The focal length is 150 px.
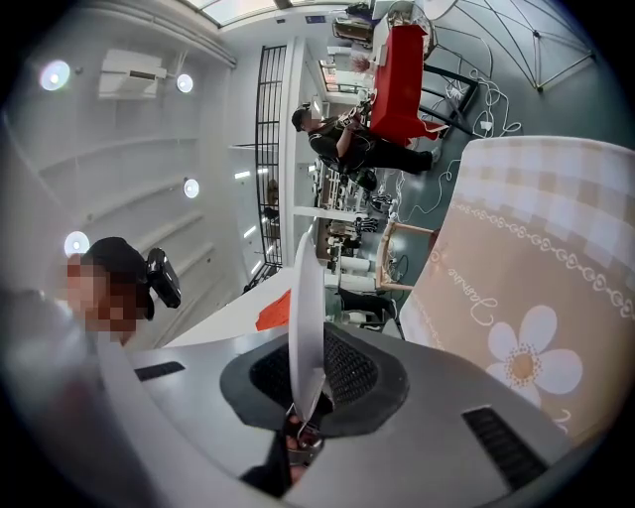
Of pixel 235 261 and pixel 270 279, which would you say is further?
pixel 235 261

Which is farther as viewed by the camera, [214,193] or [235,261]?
[235,261]

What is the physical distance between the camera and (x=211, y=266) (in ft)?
20.57

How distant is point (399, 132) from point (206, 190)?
21.910ft

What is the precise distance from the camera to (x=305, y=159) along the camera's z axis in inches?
188.81

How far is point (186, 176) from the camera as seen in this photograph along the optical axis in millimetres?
4000

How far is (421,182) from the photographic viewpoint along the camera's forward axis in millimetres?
1521

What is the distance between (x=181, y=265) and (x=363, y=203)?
7.20 m

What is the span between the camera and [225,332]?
7.181 ft

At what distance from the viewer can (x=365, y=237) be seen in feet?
14.46

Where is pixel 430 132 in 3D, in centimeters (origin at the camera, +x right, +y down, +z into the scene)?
(69.1, -73.7, 67.2)

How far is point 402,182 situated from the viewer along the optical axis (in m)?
2.08

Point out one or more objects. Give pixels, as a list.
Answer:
- plate (309, 318)
- wedge (275, 311)

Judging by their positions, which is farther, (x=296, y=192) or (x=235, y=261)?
(x=235, y=261)

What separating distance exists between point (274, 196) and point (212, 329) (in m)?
4.49

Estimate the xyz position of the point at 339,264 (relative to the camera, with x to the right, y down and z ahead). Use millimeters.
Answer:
(462, 312, 3367)

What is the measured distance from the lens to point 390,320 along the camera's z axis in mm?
1038

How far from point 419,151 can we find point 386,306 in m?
2.14
